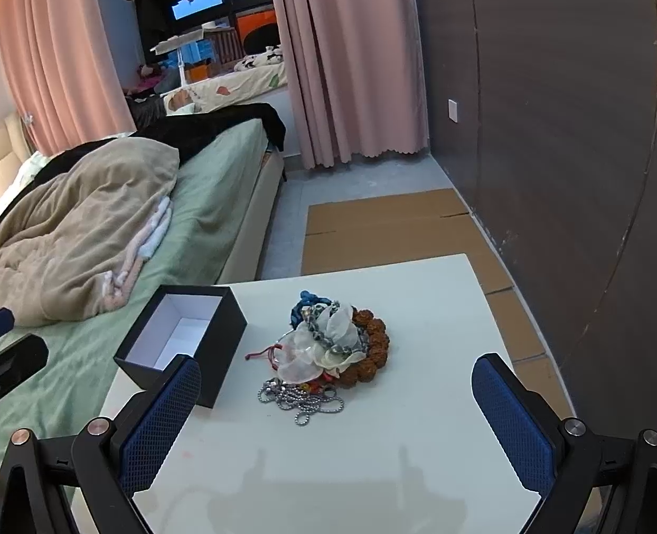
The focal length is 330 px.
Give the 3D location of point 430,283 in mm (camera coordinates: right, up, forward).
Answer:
(112, -19, 344)

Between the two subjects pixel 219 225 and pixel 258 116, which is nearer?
pixel 219 225

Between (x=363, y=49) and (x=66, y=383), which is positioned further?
(x=363, y=49)

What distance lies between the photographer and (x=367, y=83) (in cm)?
136.0

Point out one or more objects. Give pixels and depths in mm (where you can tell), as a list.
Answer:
- beige blanket (65, 239): 504 mm
- sheer white organza pouch (297, 362): 264 mm
- silver ball chain (300, 400)
- blue cord (306, 302)
- brown beaded bracelet (374, 342)
- thin red string (263, 353)

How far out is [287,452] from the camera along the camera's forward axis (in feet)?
0.759

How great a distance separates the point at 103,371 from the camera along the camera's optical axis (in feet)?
1.070

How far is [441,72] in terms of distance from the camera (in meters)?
1.146

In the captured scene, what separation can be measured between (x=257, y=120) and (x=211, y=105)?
20.61 inches

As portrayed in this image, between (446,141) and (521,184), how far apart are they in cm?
68.9

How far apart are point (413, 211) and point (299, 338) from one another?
1.065 meters

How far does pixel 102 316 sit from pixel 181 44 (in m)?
1.662

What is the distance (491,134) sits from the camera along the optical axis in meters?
0.850

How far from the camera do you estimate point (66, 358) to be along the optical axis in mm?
343

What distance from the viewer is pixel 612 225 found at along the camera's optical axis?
402mm

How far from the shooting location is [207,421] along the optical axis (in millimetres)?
261

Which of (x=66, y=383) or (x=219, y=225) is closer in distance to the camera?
(x=66, y=383)

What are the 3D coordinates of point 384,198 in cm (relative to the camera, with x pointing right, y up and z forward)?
(23.8, 29.4, 136.0)
